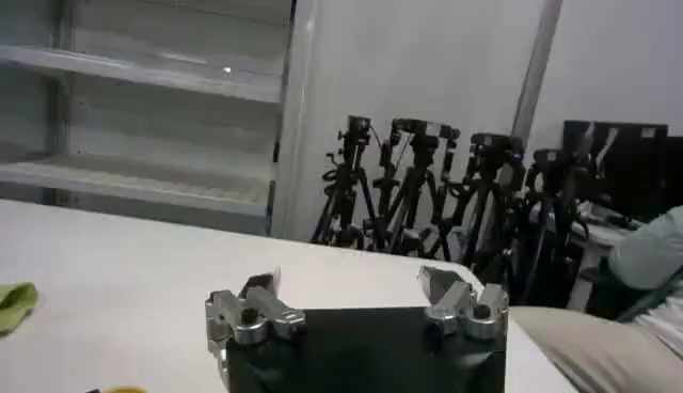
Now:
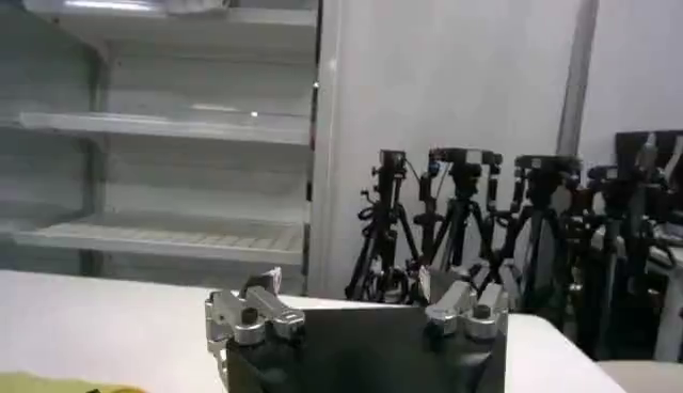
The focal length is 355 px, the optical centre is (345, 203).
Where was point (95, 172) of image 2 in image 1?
[59, 113]
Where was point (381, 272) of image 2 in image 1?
[339, 229]
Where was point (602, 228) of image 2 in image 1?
[538, 204]
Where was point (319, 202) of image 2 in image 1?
[286, 160]
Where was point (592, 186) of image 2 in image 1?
[534, 165]
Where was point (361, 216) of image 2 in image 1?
[325, 177]
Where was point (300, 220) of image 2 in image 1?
[266, 175]
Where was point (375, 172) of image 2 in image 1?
[341, 136]
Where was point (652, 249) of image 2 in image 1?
[574, 224]
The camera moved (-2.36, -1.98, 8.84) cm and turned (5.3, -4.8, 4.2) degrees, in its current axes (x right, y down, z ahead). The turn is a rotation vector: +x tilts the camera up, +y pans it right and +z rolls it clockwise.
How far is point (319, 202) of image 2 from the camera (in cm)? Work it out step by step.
In image 1: (286, 160)
Lens distortion: small
With the camera's turn undone = (286, 160) rotated by (-5.3, 4.8, -4.2) degrees = (315, 197)
Shift in y = 197 - 202 = -5 px, too small to triangulate
Estimated depth: about 143.5 cm
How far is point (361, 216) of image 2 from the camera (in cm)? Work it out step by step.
In image 1: (325, 177)
Lens distortion: small
With the camera's turn undone = (325, 177) rotated by (-5.3, 4.8, -4.2) degrees = (354, 210)
Shift in x = 354 - 361 = -7 px, too small to triangulate
Estimated depth: about 135.8 cm
